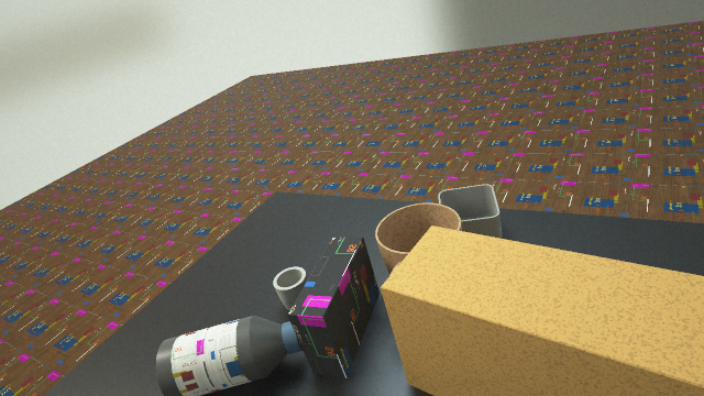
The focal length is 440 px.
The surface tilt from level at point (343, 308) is 90°.
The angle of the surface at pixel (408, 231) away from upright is 5°.
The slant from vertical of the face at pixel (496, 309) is 90°.
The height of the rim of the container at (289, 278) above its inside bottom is 3 centimeters.
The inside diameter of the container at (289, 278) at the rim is 3 centimeters.
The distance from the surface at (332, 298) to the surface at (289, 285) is 15 centimeters.
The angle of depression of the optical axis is 29°.
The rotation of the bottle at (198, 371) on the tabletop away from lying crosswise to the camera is 7°.
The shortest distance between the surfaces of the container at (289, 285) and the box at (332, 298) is 4 centimeters.
